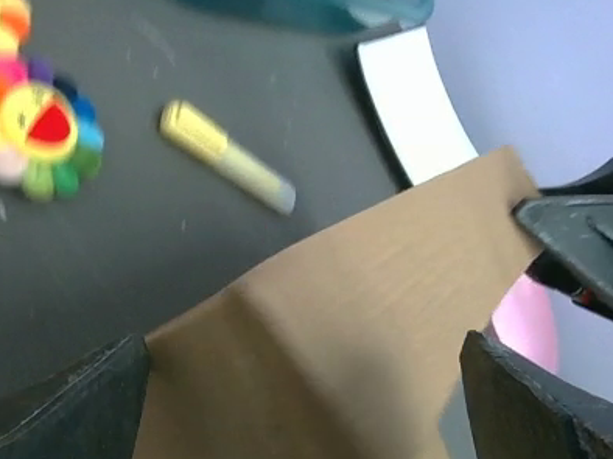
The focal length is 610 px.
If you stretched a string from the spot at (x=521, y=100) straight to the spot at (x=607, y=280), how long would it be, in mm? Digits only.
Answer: 511
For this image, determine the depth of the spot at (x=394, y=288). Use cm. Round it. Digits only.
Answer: 19
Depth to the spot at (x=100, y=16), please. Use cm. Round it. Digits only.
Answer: 39
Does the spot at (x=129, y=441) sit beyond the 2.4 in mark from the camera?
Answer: yes
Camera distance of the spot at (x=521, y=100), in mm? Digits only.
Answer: 768
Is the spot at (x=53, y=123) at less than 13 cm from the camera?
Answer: no
